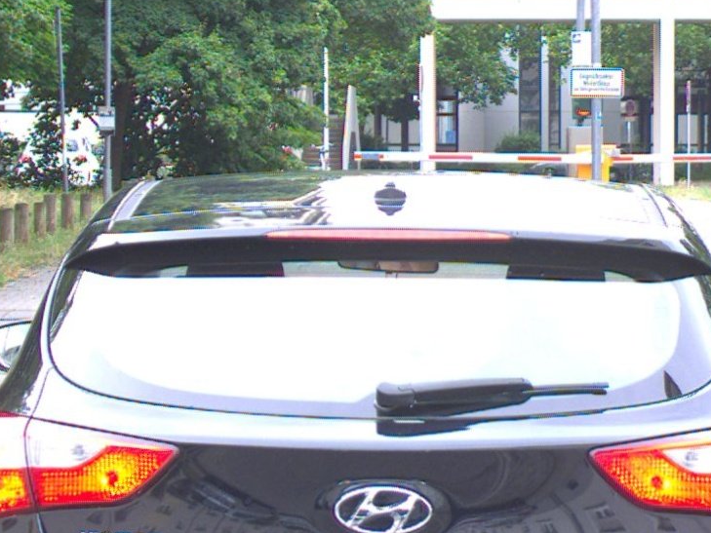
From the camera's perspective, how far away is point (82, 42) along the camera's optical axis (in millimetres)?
54730

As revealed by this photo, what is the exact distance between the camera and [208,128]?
60939 mm

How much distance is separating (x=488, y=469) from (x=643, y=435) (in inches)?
11.3

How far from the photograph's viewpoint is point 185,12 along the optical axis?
56564 mm

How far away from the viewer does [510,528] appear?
5604 mm

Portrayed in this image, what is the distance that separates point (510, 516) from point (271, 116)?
50991 mm

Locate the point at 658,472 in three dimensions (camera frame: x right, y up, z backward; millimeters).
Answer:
(512, -345, -5640)

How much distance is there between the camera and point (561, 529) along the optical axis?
18.5 feet

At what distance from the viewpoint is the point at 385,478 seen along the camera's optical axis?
18.3 feet

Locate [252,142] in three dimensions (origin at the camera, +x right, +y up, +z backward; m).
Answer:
(-1.92, 2.29, -62.29)

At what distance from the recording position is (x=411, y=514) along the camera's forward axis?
562 centimetres

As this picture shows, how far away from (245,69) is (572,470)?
5071cm

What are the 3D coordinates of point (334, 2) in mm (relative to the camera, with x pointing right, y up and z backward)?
(-388, 4723, -60093)

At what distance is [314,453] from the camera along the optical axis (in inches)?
224

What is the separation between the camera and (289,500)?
18.6 ft
